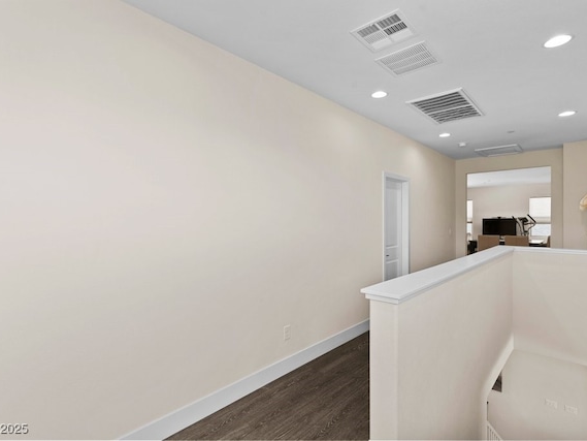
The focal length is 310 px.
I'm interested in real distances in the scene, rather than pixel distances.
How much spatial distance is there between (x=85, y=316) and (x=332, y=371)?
2.10m

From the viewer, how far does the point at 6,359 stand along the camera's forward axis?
1478 millimetres

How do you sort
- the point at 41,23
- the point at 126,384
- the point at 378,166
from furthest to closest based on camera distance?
the point at 378,166
the point at 126,384
the point at 41,23

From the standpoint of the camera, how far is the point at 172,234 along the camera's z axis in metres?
2.07

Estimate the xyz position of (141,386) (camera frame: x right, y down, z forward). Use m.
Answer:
(-0.92, 1.01, 1.92)

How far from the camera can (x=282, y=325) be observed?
2811 millimetres

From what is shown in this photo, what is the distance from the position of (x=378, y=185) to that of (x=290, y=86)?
183 centimetres

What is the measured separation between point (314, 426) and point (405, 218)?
340 cm

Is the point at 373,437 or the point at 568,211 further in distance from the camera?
the point at 568,211

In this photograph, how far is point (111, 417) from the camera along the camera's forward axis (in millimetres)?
1799

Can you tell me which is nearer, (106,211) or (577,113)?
(106,211)

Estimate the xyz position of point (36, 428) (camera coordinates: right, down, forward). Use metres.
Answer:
(-1.25, 1.01, 1.56)

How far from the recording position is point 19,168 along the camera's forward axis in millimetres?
1518

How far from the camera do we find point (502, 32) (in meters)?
2.12

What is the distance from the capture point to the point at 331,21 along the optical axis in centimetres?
202

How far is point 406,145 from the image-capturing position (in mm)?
4785

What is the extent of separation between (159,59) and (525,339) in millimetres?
4859

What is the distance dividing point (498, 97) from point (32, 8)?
3830 millimetres

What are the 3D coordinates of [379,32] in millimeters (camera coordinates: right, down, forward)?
(580, -1270, 2118)

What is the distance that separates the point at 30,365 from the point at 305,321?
2.07 meters

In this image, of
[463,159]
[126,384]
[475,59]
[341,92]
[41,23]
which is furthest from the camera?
[463,159]

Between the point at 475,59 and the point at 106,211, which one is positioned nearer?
the point at 106,211

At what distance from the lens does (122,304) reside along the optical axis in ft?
6.08
